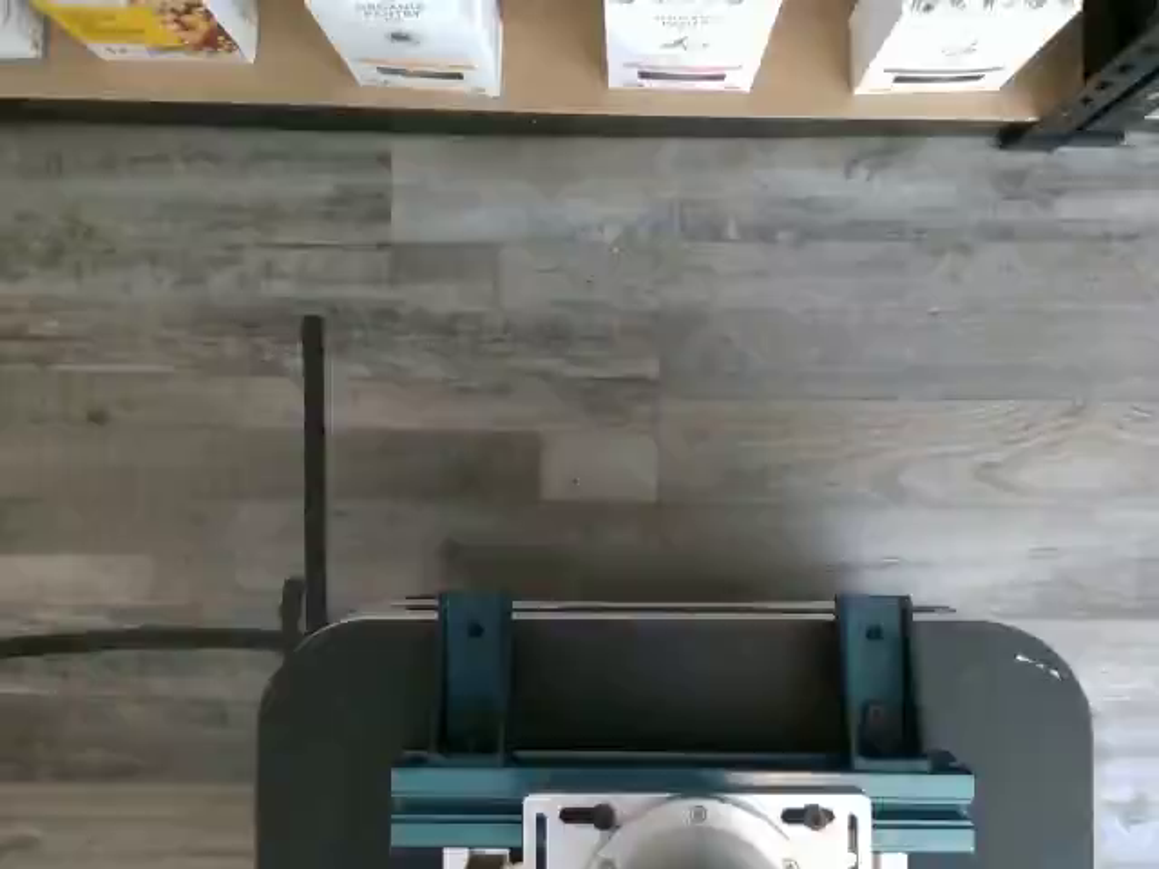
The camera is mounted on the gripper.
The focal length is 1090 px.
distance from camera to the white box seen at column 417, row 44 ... 0.824 metres
